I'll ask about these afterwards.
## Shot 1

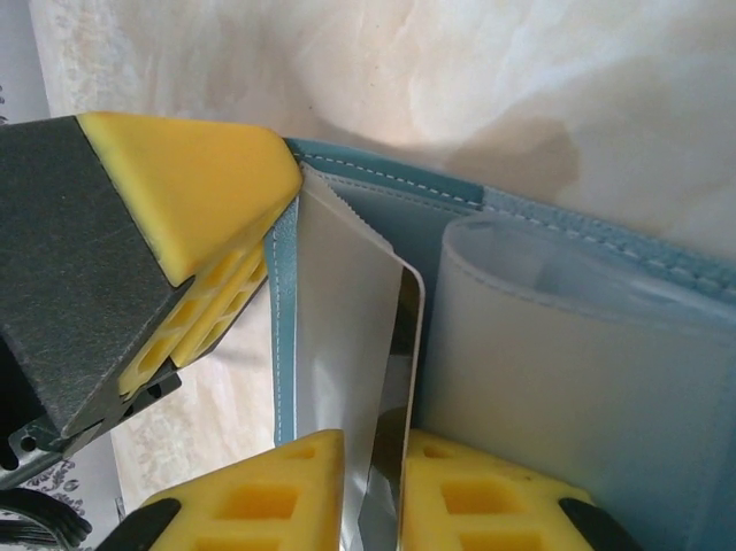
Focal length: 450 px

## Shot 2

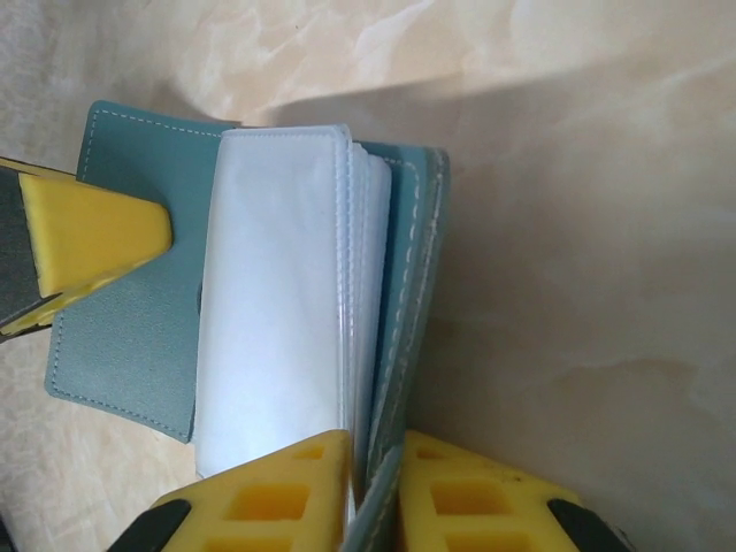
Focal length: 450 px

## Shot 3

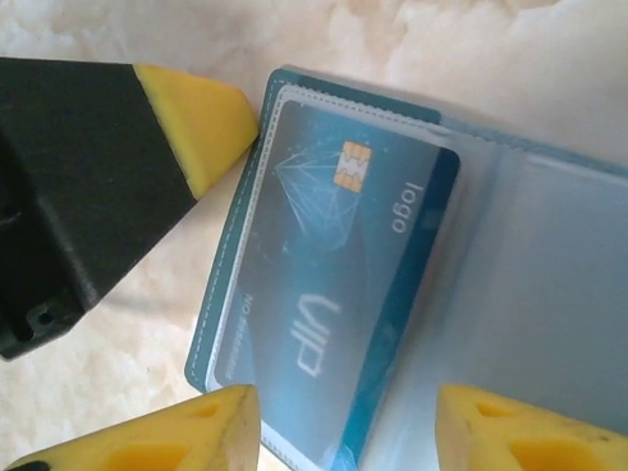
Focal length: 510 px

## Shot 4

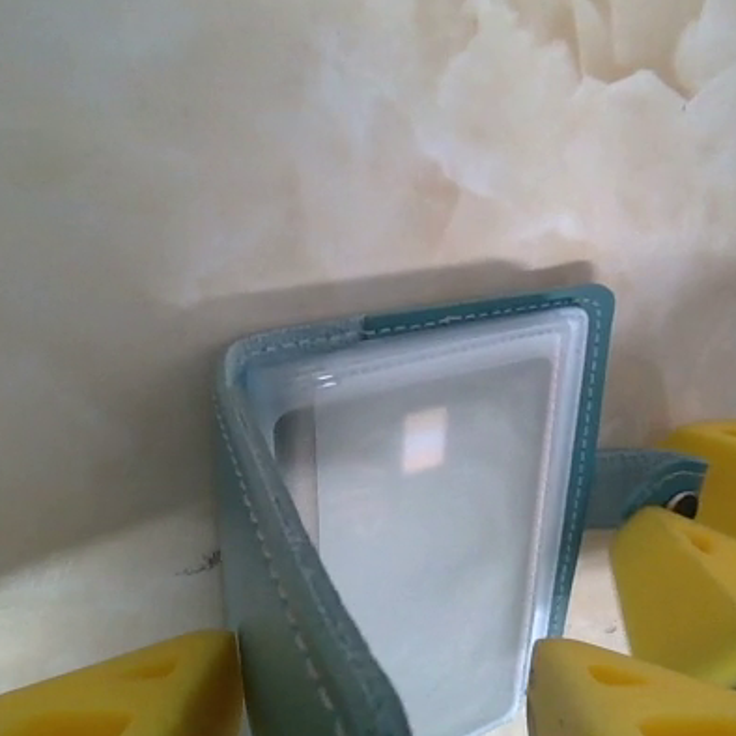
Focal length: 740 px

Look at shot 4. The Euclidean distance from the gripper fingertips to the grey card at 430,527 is 52 mm.
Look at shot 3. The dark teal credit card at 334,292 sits 36 mm from the gripper's fingertips.
